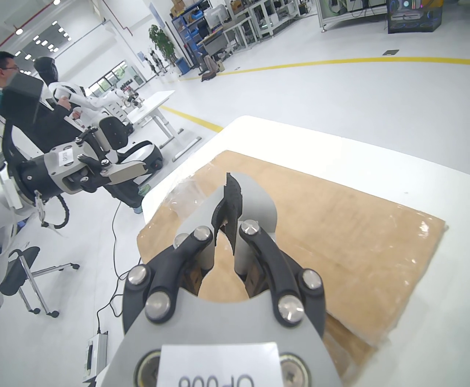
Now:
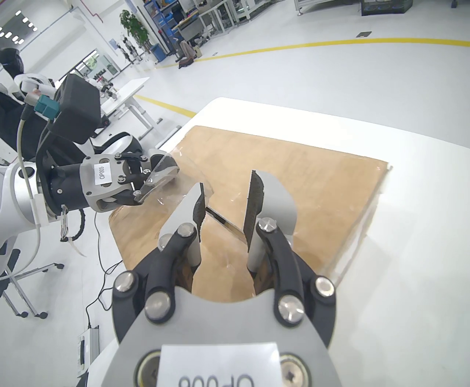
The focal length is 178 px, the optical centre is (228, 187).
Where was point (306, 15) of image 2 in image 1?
[330, 32]
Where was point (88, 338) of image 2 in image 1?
[97, 343]
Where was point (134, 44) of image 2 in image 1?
[160, 57]
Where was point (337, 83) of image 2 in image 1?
[361, 101]
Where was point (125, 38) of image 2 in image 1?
[152, 51]
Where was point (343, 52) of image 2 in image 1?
[368, 70]
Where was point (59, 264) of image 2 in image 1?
[75, 265]
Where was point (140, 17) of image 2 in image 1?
[167, 32]
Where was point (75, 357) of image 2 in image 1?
[82, 362]
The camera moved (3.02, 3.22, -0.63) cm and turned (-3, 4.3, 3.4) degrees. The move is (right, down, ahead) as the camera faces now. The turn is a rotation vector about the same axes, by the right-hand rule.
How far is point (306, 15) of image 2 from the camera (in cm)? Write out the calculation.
In image 1: (330, 32)
Lens distortion: too large to triangulate
Estimated depth ≈ 250.2 cm
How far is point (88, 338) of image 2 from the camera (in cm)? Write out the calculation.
In image 1: (97, 343)
Lens distortion: too large to triangulate
Estimated depth ≈ 100.0 cm
